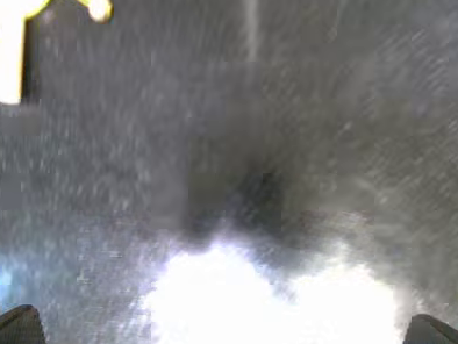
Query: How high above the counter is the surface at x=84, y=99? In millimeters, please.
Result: ~0 mm.
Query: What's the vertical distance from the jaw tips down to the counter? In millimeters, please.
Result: ~124 mm.
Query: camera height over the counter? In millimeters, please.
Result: ~223 mm.
